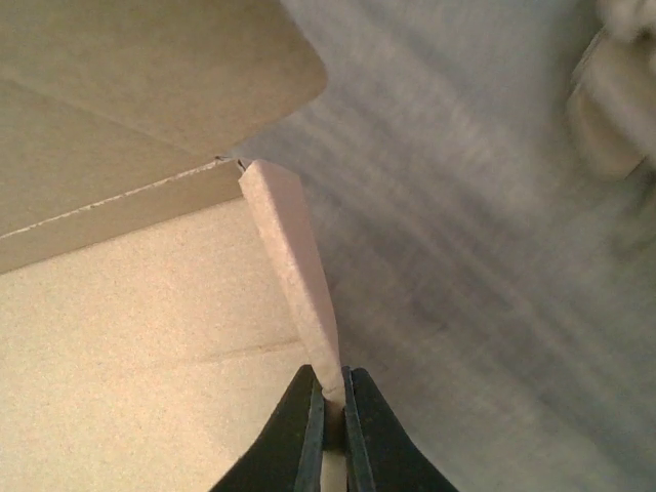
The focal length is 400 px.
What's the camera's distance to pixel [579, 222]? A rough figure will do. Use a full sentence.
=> Pixel [579, 222] appears at a camera distance of 0.20 metres.
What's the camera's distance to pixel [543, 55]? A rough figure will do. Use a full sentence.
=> Pixel [543, 55] appears at a camera distance of 0.22 metres.
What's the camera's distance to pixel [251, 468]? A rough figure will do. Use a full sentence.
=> Pixel [251, 468] appears at a camera distance of 0.05 metres.
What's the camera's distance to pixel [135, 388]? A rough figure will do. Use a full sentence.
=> Pixel [135, 388] appears at a camera distance of 0.13 metres.
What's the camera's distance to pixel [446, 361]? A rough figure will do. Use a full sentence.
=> Pixel [446, 361] appears at a camera distance of 0.19 metres.
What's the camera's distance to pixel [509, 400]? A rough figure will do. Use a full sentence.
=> Pixel [509, 400] appears at a camera distance of 0.19 metres.
